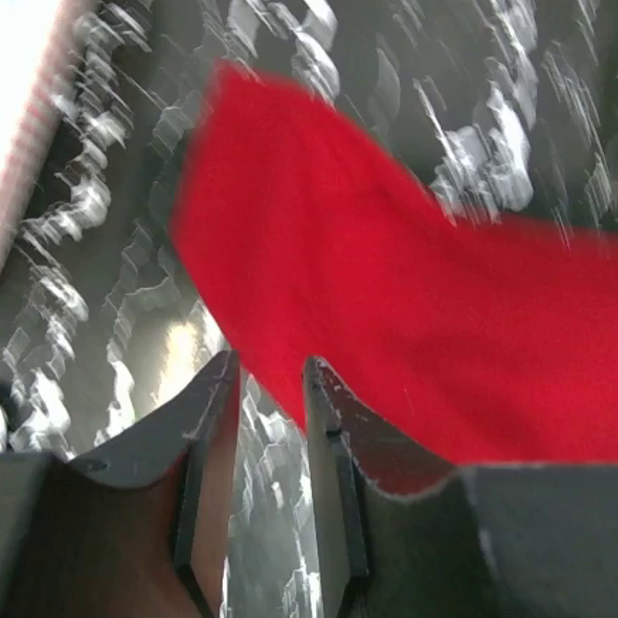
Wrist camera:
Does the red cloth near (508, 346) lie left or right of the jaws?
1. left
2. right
2.
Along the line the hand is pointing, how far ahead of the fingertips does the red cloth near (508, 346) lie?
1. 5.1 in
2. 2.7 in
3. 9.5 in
1.
